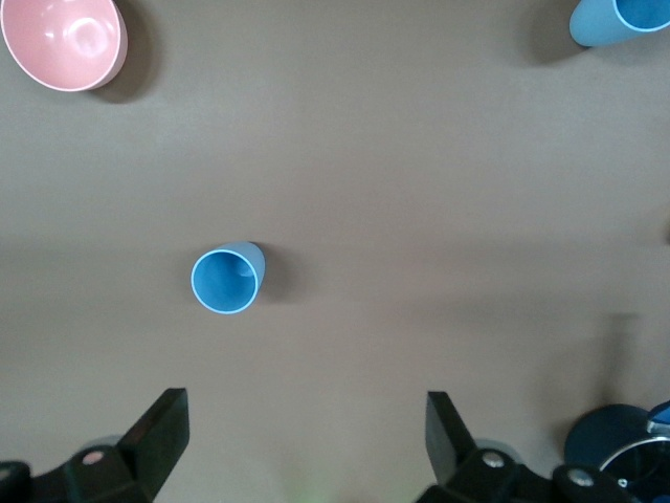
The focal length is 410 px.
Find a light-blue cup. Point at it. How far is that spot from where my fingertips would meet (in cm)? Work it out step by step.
Where the fingertips would meet: at (311, 400), depth ≈ 16.4 cm
Light-blue cup: at (226, 277), depth ≈ 54.8 cm
Ahead = object depth − fingertip depth = 54.8 − 16.4 = 38.4 cm
Right of the fingertips ≈ -13.9 cm
Down from the fingertips ≈ -2.7 cm
Straight-line distance = √(ahead² + right² + down²) = √(38.4² + (-13.9)² + (-2.7)²) = 40.9 cm
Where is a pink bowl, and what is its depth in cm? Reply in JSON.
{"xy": [68, 44], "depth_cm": 50.2}
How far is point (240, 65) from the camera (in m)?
0.515
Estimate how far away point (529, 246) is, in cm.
56.2
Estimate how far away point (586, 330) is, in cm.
59.0
